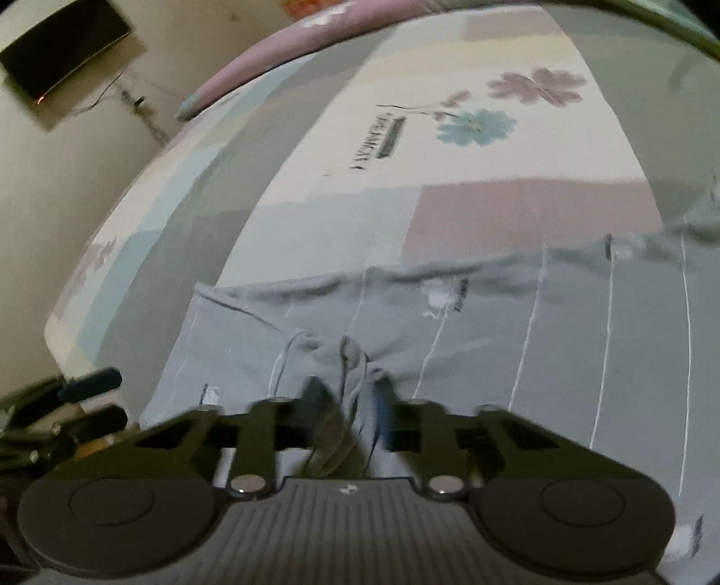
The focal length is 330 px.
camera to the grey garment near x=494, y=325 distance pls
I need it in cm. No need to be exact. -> 15 cm
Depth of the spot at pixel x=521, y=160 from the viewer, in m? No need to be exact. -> 0.21 m
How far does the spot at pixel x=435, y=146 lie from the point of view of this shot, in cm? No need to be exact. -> 26 cm
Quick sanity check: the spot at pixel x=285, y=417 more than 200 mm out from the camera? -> no
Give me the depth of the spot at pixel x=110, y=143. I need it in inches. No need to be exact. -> 49 in
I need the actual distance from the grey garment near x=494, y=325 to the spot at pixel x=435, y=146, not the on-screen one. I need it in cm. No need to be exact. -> 18 cm
